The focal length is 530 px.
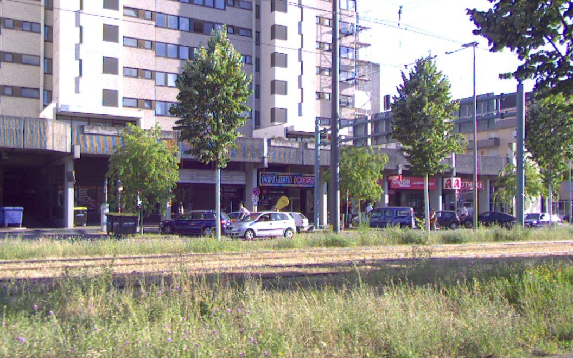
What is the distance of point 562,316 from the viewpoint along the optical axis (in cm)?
650

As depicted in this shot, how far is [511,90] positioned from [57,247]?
22.8 metres

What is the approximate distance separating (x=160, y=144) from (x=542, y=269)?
2568 cm

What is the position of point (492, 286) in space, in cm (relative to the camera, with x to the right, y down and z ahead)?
(274, 140, 769)

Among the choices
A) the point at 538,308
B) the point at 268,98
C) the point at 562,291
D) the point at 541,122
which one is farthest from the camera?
the point at 268,98

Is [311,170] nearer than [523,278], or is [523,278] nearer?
[523,278]

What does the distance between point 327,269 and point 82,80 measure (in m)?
39.9

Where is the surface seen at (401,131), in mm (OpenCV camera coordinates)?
(4589, -1857, 22893)

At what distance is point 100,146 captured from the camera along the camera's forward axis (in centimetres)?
3417

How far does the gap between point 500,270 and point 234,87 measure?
34.0ft

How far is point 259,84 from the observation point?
188 ft

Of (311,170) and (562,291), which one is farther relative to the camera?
(311,170)

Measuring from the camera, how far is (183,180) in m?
45.4

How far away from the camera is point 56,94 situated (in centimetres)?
4246

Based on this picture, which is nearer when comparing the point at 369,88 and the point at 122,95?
the point at 122,95

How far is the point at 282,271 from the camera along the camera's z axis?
356 inches

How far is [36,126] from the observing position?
3019 cm

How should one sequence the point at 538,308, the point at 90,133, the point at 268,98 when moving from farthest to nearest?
the point at 268,98 → the point at 90,133 → the point at 538,308

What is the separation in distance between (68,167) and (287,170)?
60.5ft

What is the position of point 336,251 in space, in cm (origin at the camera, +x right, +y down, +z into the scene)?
(129, 189, 1473)

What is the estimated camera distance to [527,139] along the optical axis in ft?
97.6

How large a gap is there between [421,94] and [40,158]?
31163 mm

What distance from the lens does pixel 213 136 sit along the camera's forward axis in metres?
17.0
